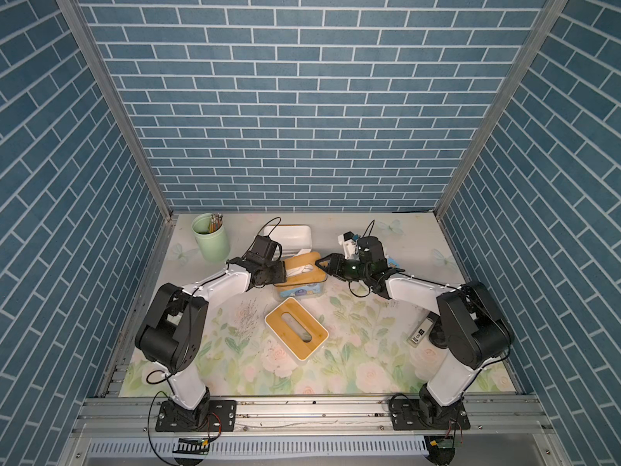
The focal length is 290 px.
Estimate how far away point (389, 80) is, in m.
0.854
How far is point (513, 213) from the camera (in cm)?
85.7
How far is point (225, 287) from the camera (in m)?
0.580
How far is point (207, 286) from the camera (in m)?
0.552
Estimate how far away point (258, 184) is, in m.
1.157
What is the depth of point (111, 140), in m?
0.905
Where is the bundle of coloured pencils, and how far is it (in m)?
(215, 219), 0.958 m
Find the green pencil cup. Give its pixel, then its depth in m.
(214, 246), 1.019 m
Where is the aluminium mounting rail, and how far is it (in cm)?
(96, 418), 76.0 cm
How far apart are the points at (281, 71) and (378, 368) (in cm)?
91.2
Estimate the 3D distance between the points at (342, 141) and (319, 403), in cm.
83.3
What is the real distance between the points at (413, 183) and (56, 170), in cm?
115.4
